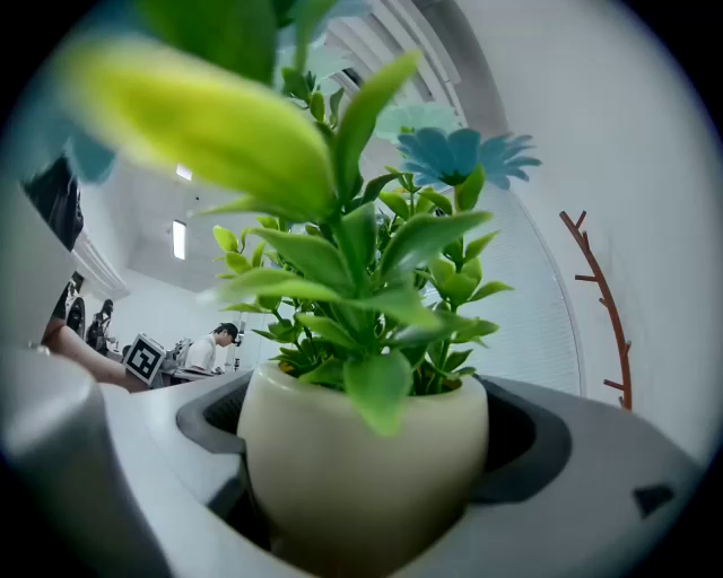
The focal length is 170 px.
[request] Need the closer of the surface at 493,254 and the surface at 520,261 to the camera.
[reply] The surface at 520,261.
[request] Quick sanity check: the surface at 499,370 more than 1000 millimetres out from the camera? True or false?
[reply] False.
[request] Tell me the distance between the camera and the surface at 479,369. Measure in millimeters. Roughly is fine. Say it as you would aloud.
[reply] Six hundred thirty-six millimetres.
[request] Estimate the distance between the camera and the surface at 488,338. Measure in millimeters. Roughly is fine. Say it as you would aloud.
[reply] Six hundred fifty-one millimetres.
[request] Give the 3D distance separating the surface at 479,369 and the surface at 493,254. Measure in millimeters. Roughly is fine. Say it as you would aloud.
[reply] Five hundred sixty-one millimetres.
[request] Tell me the distance from the viewpoint to the surface at 499,365. Measure in millimeters. Roughly is fine. Say it as you would aloud.
[reply] Five hundred eighty-six millimetres.
[request] Give the depth of the surface at 503,359 relative to the camera. Measure in millimeters. Roughly is fine. Say it as you would aloud.
[reply] Five hundred eighty-four millimetres.
